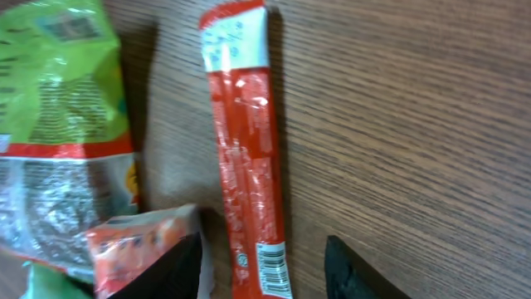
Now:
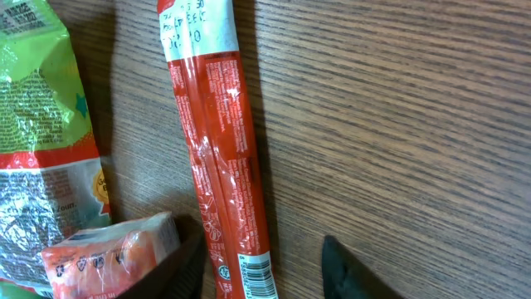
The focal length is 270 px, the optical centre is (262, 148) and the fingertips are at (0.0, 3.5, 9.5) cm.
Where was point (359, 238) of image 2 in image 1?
[364, 233]
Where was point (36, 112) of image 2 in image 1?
[85, 110]
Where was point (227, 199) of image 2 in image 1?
[250, 193]
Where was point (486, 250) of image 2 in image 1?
[474, 245]
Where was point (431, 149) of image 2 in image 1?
[429, 157]
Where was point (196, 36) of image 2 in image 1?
[233, 51]
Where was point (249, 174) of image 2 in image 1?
[271, 172]
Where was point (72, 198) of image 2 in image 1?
[108, 187]
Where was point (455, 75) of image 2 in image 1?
[451, 96]
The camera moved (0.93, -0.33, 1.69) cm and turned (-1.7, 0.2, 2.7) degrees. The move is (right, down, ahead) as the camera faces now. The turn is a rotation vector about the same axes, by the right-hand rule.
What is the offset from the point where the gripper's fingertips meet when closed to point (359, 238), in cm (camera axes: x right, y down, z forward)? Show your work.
Same point in image 1: (364, 233)
Lens distortion: small
Corrected for the turn = (364, 233) rotated by (1.7, -0.2, -2.7) degrees = (366, 219)
Shift in y = 219 − 238 = -19 px
Pixels from centre = 219 − 148 = 71 px
Depth = (focal length × move down − pixels from centre × move ahead) / shift = (270 × (-0.33) − 71 × 1.69) / (-19) = (-89.1 − 119.99) / (-19) = -209.09 / (-19) = 11.0 cm
Right of the camera = (x − centre x) × depth / focal length = (359 − 262) × 11.0 / 270 = 4.0 cm
Down from the camera = (y − centre y) × depth / focal length = (238 − 148) × 11.0 / 270 = 3.7 cm
Offset = (right, down, depth) − fingertips = (4.0, 3.7, 11.0) − (0.0, 3.5, 9.5) = (4.0, 0.2, 1.5) cm
Between the fingers? maybe
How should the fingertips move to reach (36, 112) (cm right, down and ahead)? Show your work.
Same point in image 1: (85, 110)
Lens distortion: small
Corrected for the turn = (85, 110) rotated by (1.7, -0.2, -2.7) degrees = (81, 110)
Shift in x = 81 − 36 = 45 px
Pixels from centre = 81 − 262 = -181 px
Depth = (focal length × move right − pixels from centre × move ahead) / shift = (270 × 0.93 − (-181) × 1.69) / 45 = (251.1 − (-305.89)) / 45 = 556.99 / 45 = 12.4 cm
Right of the camera = (x − centre x) × depth / focal length = (36 − 262) × 12.4 / 270 = -10.4 cm
Down from the camera = (y − centre y) × depth / focal length = (112 − 148) × 12.4 / 270 = -1.7 cm
Offset = (right, down, depth) − fingertips = (-10.4, -1.7, 12.4) − (0.0, 3.5, 9.5) = (-10.4, -5.2, 2.9) cm
Between the fingers? no
